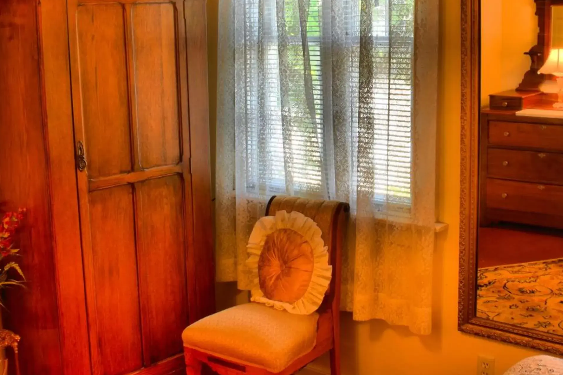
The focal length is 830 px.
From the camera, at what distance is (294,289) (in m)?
3.32

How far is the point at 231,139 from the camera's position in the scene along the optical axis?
3.71 m

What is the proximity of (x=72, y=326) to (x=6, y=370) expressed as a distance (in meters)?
0.45

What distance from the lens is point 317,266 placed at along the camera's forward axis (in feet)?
10.8

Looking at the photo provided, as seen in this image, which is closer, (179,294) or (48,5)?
(48,5)

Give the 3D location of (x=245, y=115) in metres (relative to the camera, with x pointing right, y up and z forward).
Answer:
(-0.15, 0.32, 3.63)

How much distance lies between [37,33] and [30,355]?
129 cm

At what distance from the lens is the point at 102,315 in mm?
3329

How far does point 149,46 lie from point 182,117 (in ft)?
1.10

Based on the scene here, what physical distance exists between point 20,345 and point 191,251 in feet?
2.54

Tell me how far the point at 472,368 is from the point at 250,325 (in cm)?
88

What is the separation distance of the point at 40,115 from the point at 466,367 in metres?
1.88

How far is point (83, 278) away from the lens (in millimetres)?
3234

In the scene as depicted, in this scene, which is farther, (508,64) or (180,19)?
(180,19)

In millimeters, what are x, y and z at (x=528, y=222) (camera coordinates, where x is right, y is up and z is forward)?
(881, -125, 2939)

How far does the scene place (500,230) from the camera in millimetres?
3022

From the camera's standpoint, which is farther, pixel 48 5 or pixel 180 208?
pixel 180 208

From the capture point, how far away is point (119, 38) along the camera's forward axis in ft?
10.5

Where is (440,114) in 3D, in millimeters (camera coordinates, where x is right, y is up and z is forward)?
(602, 278, 3126)

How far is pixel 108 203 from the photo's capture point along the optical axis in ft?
10.8

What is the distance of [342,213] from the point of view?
331 cm
